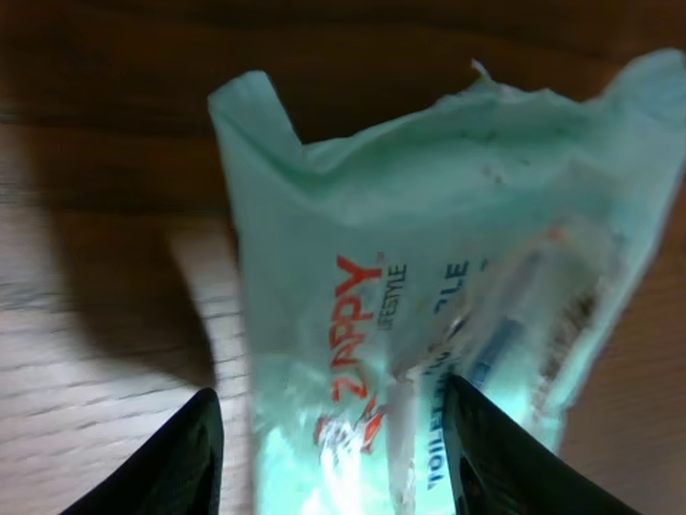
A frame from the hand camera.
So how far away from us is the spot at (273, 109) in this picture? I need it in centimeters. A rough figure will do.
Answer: 8 centimeters.
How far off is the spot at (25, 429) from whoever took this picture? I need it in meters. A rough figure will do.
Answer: 0.09 meters.
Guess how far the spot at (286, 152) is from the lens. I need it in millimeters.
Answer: 83 millimeters.
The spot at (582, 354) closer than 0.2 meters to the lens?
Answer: Yes.
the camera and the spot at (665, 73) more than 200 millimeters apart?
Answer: No.
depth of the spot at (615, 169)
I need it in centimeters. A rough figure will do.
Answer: 11 centimeters.
